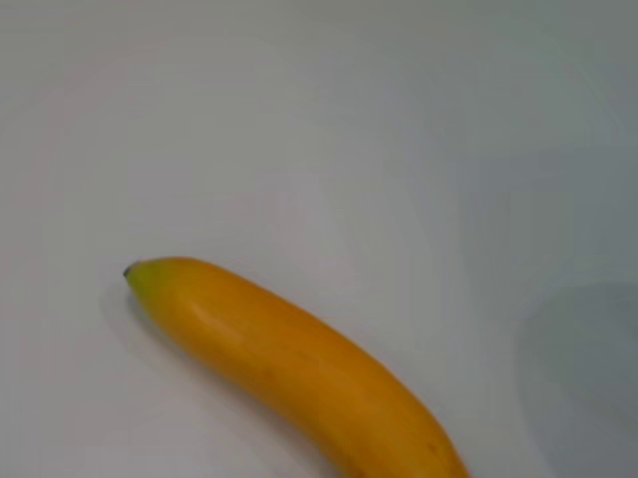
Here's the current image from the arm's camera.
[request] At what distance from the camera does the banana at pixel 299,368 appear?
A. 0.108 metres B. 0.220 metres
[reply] B.
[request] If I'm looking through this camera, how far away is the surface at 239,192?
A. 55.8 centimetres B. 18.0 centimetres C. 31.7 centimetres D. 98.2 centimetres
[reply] C.
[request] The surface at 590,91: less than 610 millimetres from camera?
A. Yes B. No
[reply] A.
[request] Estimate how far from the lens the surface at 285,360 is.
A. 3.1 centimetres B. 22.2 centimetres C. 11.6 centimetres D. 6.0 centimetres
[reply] B.
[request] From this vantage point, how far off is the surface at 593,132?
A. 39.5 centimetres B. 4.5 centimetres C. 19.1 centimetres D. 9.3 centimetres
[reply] A.
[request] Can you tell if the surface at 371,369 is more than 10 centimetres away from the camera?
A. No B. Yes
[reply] B.
